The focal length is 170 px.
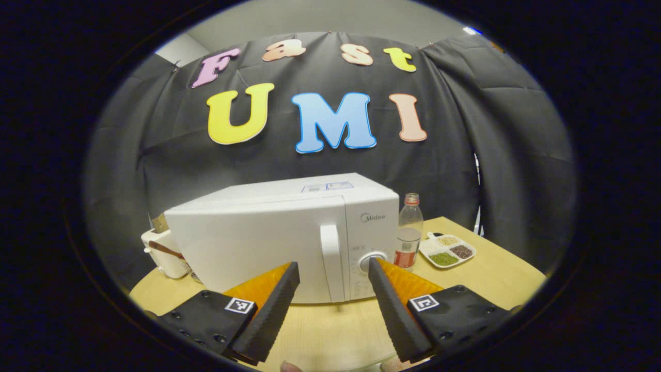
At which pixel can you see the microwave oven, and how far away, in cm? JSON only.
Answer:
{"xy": [282, 235], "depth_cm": 21.0}

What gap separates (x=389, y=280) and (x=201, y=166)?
852 millimetres

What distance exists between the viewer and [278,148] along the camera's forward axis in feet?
2.223

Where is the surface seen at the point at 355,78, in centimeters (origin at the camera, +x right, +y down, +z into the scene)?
(13.1, -64.9, 67.1)

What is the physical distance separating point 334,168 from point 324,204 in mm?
538

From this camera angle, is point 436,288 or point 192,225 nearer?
point 436,288

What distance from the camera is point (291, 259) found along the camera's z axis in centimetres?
21.8

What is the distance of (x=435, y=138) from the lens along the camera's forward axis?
74.6 centimetres

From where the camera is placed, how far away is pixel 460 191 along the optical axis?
29.48 inches

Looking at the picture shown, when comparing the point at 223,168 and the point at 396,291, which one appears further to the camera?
the point at 223,168

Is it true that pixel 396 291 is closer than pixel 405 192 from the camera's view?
Yes

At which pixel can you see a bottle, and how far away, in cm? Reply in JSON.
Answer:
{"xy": [409, 229], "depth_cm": 30.5}

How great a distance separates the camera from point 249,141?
64.3 centimetres

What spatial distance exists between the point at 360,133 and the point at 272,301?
0.763 m

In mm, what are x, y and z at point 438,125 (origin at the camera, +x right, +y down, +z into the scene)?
(628, -416, 737)

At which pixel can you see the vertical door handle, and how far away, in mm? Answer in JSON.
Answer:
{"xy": [330, 260], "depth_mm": 196}

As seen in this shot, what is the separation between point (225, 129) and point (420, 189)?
1.015m

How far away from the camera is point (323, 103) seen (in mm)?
666

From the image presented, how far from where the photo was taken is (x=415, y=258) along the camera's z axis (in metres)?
0.327

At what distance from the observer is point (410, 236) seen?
1.000 feet
